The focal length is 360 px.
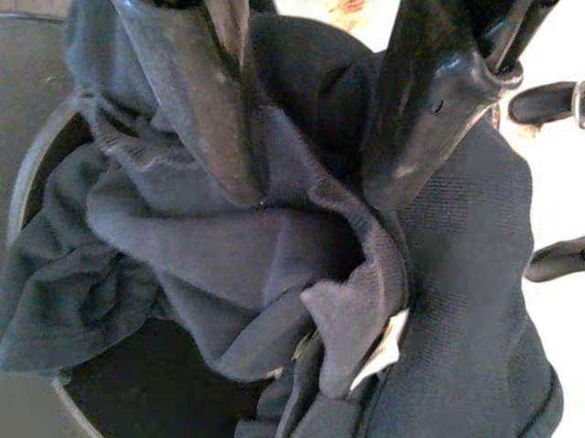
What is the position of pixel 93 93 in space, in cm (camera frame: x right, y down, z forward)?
(-7.2, -4.7, 12.9)

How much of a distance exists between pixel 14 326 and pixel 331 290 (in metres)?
0.158

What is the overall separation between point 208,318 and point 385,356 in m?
0.062

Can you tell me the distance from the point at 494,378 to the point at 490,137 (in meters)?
0.074

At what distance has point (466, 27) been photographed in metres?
0.052

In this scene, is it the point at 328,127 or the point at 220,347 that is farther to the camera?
the point at 220,347

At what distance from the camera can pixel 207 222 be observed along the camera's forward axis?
0.119m

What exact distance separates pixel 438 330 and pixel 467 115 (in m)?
0.071

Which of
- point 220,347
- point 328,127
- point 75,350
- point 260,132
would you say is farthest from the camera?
point 75,350

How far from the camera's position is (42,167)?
171 millimetres

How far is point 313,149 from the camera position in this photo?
96 millimetres

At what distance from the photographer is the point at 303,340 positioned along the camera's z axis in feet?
0.368

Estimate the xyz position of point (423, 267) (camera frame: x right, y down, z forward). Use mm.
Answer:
(39, 13, 109)

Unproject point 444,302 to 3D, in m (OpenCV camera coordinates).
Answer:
(0.044, 0.023, 0.107)

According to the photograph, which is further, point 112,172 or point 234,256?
point 112,172

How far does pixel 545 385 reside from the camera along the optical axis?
12.6cm

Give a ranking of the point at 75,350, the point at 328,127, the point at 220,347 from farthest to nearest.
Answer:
the point at 75,350
the point at 220,347
the point at 328,127

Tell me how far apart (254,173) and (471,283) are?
71 millimetres

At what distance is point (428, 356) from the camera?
0.357 feet

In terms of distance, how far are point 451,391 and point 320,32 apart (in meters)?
0.115

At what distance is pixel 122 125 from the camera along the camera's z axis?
12.8cm

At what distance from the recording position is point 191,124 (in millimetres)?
64

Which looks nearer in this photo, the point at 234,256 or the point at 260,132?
the point at 260,132
